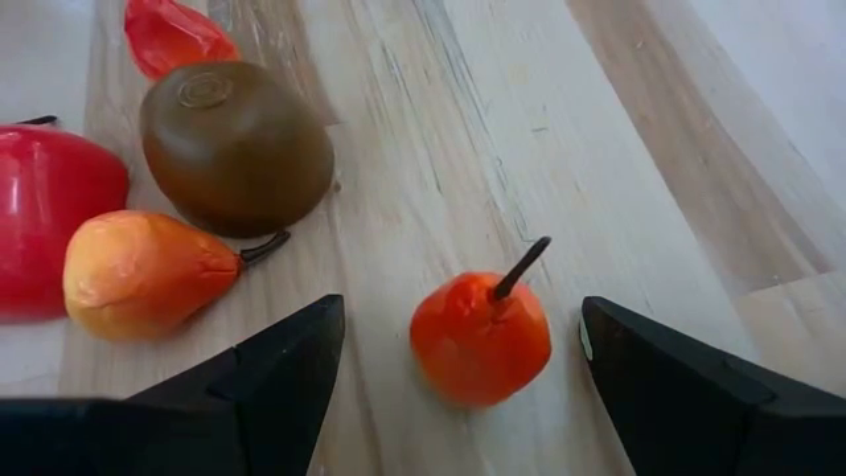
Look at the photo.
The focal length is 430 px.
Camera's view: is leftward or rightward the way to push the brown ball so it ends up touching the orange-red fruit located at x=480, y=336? rightward
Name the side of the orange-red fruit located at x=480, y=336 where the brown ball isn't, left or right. right
